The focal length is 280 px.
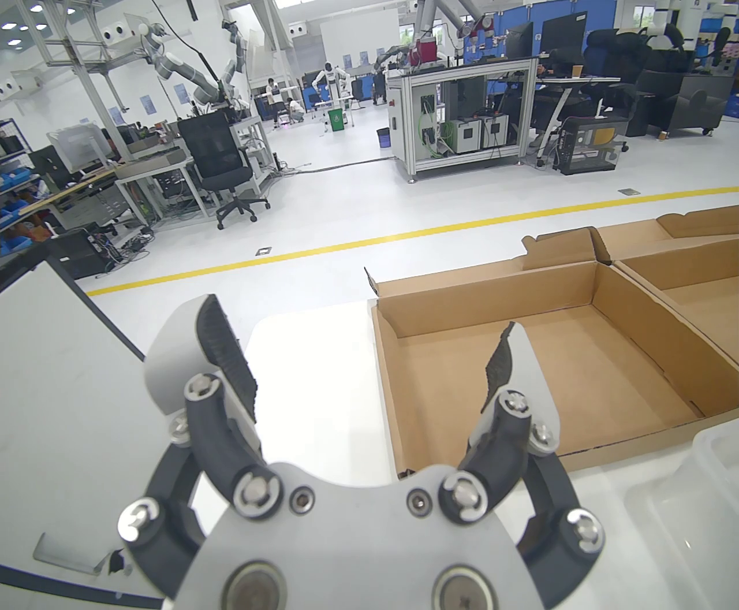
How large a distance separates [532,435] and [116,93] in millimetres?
5214

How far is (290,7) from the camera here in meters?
4.648

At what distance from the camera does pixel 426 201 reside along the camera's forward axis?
8.110ft

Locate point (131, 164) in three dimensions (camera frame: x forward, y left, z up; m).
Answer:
(2.948, 2.581, 1.628)

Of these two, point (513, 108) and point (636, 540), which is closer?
point (636, 540)

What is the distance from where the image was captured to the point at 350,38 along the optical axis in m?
4.754

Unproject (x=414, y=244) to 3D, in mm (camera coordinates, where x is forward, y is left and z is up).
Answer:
(1975, -391, 466)

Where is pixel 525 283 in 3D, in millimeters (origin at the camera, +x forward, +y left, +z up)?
(378, -229, 36)

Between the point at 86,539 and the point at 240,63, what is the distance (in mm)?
5032

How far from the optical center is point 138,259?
268.2cm

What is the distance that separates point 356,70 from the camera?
5.104 m

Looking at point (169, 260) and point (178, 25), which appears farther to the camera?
point (178, 25)

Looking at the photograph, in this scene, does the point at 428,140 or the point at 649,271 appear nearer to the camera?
the point at 649,271

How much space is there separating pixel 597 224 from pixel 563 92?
1.549 metres

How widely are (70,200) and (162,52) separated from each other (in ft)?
5.863

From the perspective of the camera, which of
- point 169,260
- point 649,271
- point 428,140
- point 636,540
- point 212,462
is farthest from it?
point 428,140

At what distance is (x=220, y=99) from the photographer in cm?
309.7

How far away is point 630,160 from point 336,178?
3070mm

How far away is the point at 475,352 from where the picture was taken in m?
0.363

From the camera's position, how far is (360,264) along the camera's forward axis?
1906 mm

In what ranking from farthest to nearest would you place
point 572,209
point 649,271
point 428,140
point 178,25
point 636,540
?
point 178,25 > point 428,140 > point 572,209 > point 649,271 > point 636,540

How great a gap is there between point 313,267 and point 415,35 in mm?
2601

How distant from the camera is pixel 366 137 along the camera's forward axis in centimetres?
454.7
